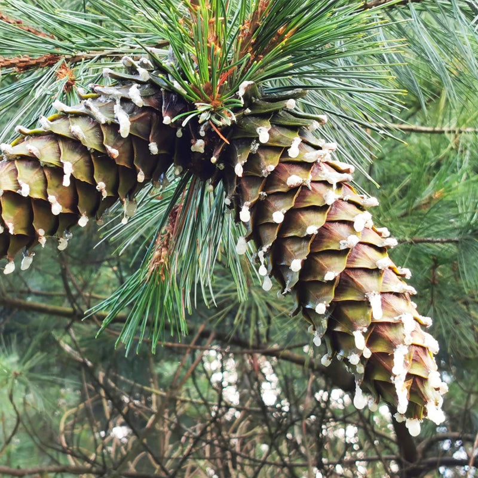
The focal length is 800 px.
From the image, estimate how long the large green pine cone at (333,263) really is. Use meters. Roughly is fine. Answer: Approximately 0.15 m
The large green pine cone at (333,263): how wide? Use meters. Roughly is fine. Answer: Approximately 0.06 m
Please tell me the depth of the large green pine cone at (333,263) as seen from the camera. Use meters. Roughly is fine. Answer: Approximately 0.34 m
